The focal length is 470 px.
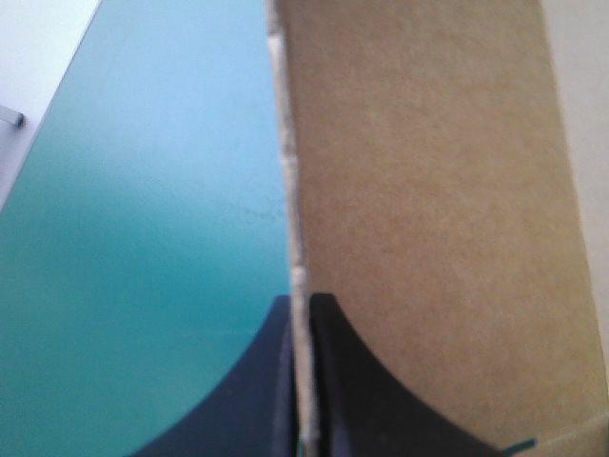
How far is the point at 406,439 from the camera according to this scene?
61 millimetres

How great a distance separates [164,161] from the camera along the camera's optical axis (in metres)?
0.364

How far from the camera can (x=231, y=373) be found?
0.081m

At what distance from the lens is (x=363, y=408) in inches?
2.72

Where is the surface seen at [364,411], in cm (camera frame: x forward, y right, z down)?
(6.9, 0.9, 3.0)

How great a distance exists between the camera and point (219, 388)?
0.076 meters

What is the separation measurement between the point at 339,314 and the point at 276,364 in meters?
0.024

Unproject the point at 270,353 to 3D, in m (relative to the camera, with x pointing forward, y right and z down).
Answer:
(0.087, -0.006, 0.027)

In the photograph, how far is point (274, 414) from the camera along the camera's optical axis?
6.8 centimetres

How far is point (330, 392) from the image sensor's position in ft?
0.245

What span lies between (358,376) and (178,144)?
0.310 meters

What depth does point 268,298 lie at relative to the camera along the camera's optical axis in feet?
1.037

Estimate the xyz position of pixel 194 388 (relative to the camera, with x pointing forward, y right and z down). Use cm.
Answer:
(32.5, -7.3, 12.6)

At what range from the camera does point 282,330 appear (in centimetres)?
9.6
